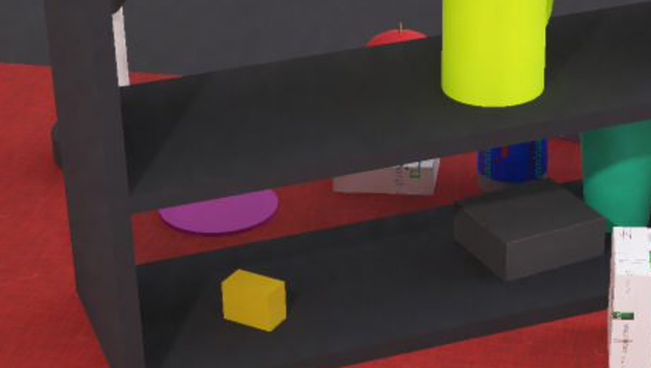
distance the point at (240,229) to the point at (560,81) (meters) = 0.31
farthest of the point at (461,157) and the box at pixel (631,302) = point at (461,157)
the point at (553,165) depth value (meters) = 1.46
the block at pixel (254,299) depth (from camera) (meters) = 1.19
